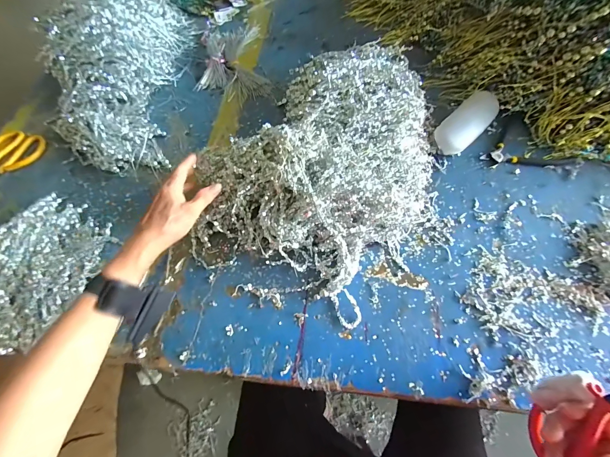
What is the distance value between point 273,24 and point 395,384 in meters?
0.825

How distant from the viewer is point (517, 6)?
0.512 m

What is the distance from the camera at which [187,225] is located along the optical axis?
1.173ft

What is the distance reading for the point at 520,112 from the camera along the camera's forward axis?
0.518 m

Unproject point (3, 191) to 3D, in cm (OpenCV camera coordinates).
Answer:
(-54.3, -6.6, 51.1)

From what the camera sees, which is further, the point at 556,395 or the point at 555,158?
the point at 555,158

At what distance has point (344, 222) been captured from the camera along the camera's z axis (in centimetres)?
40.5

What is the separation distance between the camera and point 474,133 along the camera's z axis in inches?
19.93

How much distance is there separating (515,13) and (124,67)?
0.752 m

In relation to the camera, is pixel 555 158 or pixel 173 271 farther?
pixel 555 158

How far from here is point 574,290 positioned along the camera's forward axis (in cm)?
38.4

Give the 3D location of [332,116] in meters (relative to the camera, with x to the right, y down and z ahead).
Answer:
(0.045, -0.182, 0.463)

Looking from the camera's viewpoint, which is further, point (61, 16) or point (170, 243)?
point (61, 16)

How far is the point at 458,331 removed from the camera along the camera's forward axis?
0.373m

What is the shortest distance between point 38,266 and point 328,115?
473 mm

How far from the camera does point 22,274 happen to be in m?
0.385

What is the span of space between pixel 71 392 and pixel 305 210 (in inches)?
12.07

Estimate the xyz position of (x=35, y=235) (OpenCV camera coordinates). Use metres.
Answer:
(-0.382, 0.010, 0.403)

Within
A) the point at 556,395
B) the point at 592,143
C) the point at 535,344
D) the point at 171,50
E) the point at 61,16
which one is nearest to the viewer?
the point at 556,395

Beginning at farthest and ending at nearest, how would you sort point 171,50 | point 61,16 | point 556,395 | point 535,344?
point 171,50, point 61,16, point 535,344, point 556,395

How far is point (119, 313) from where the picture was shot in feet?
1.012

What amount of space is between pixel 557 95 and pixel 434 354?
0.487 metres

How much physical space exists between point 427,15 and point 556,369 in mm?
712
